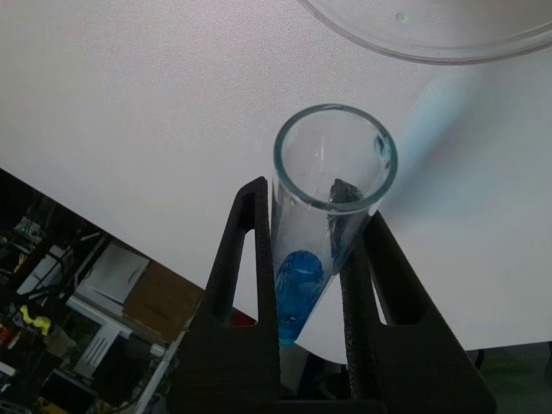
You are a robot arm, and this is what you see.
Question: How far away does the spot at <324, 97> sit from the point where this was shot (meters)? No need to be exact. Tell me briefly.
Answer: Seen from the camera, the spot at <324, 97> lies at a depth of 0.18 m.

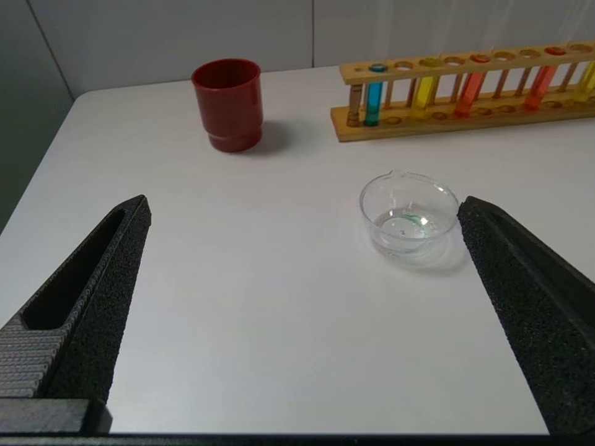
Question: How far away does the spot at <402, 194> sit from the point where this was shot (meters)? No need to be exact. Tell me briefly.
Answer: Seen from the camera, the spot at <402, 194> lies at a depth of 0.42 m.

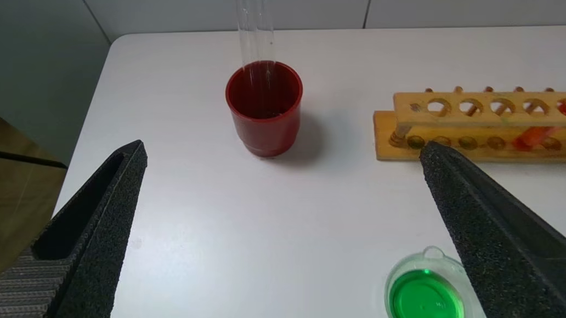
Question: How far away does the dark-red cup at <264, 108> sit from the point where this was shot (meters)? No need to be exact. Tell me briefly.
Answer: Seen from the camera, the dark-red cup at <264, 108> lies at a depth of 0.46 m.

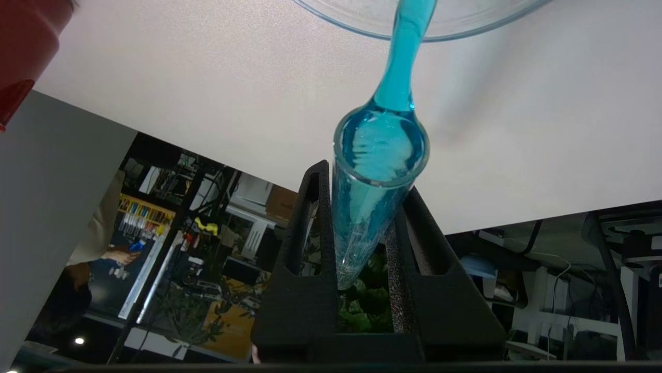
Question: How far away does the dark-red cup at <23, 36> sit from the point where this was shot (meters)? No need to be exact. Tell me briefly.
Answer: Seen from the camera, the dark-red cup at <23, 36> lies at a depth of 0.18 m.

